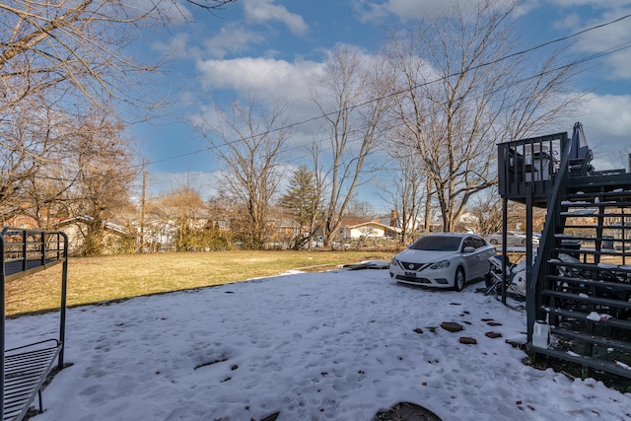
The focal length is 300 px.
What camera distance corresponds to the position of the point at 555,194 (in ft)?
13.3

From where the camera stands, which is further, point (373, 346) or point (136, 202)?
point (136, 202)

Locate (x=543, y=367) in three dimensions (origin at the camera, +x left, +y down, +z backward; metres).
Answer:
(-2.61, 1.79, -3.39)

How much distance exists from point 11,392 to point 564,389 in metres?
4.66

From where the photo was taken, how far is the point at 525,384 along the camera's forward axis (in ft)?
9.89

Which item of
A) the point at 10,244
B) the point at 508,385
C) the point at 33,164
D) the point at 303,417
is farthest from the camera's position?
the point at 33,164

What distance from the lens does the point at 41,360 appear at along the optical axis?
275 cm

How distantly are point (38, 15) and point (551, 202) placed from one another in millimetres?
7103

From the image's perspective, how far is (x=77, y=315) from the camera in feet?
17.4

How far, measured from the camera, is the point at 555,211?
164 inches

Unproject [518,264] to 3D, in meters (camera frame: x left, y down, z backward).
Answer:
(-4.59, 1.23, -6.71)

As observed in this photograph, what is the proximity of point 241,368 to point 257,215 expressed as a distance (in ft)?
64.4

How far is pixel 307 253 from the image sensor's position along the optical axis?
1897cm

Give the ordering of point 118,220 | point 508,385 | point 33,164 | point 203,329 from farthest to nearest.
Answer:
point 118,220
point 33,164
point 203,329
point 508,385

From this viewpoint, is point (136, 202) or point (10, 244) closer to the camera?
point (10, 244)

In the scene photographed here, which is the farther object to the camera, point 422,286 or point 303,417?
point 422,286

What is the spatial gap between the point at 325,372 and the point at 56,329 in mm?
4250

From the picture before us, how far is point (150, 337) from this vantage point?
4246mm

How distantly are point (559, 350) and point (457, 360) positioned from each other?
4.08 ft

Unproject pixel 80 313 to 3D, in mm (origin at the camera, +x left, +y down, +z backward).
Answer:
(4317, 1882, -5441)

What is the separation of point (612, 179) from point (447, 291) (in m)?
4.11

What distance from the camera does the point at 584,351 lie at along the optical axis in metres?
3.68

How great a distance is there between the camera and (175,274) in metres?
10.0
